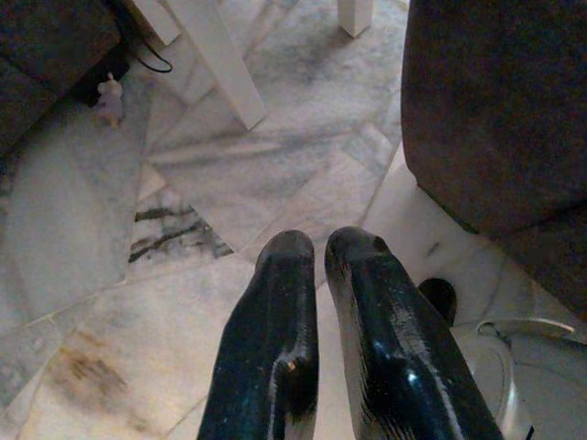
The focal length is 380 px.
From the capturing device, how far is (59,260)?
78.5 cm

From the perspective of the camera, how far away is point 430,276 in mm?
652

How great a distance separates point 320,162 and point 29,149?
70.3cm

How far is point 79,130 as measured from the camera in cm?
86.1

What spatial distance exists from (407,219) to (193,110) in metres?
0.510

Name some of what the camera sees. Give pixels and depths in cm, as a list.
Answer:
- marble floor (184,303): 70.9 cm

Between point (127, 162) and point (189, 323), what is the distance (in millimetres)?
384

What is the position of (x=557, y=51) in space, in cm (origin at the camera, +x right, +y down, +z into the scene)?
(15.4, -10.0, 21.9)

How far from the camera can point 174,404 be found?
674 millimetres

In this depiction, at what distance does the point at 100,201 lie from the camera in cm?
80.5

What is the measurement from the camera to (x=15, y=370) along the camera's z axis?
0.735 metres

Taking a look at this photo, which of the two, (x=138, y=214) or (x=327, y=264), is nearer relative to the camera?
(x=327, y=264)

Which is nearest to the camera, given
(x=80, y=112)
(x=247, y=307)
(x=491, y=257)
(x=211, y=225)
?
(x=247, y=307)

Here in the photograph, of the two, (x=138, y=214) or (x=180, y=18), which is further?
(x=138, y=214)

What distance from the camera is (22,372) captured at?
73.2cm

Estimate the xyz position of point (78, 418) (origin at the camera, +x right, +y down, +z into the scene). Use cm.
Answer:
(-41.7, 37.8, 69.6)

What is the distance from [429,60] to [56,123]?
0.889 meters

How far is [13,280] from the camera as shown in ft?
2.589
